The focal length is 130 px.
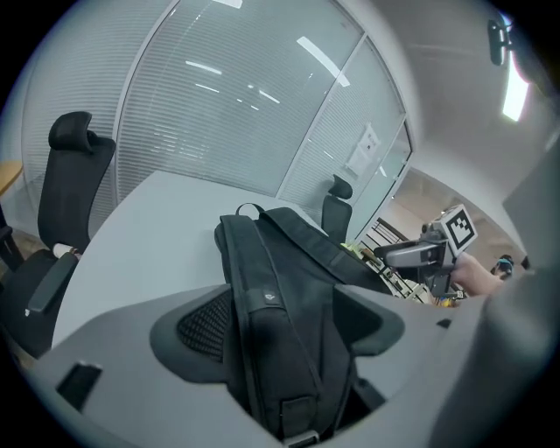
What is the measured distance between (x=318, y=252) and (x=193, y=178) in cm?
75.8

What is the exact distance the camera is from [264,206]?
0.771 metres

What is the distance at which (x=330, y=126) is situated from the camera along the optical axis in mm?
817

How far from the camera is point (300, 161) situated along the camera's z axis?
90.6 cm

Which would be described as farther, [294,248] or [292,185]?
[292,185]

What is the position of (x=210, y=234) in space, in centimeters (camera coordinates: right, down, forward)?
(-23.2, 3.5, 40.0)

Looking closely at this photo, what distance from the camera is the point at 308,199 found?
1.164m

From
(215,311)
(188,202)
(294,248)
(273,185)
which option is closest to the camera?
(215,311)

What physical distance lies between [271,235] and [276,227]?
3.4 centimetres

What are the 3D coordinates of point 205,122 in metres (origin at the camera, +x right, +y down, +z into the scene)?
(-0.396, -0.527, 0.528)

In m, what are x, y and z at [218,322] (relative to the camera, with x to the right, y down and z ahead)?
(-0.038, 0.060, 0.065)

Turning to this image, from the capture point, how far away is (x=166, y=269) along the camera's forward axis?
23.8cm

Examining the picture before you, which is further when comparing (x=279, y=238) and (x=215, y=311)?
(x=279, y=238)

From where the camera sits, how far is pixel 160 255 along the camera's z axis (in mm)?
251

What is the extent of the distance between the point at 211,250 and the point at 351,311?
1.254 feet

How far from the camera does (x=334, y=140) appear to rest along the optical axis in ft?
2.969

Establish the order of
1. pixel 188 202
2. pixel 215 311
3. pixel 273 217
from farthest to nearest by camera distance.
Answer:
pixel 188 202
pixel 273 217
pixel 215 311

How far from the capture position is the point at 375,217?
205.6 centimetres

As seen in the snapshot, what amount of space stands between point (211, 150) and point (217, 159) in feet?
0.212

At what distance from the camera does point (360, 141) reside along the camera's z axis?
1002mm

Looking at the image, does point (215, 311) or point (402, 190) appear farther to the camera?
point (402, 190)

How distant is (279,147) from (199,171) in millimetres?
511

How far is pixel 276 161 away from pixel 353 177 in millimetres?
885
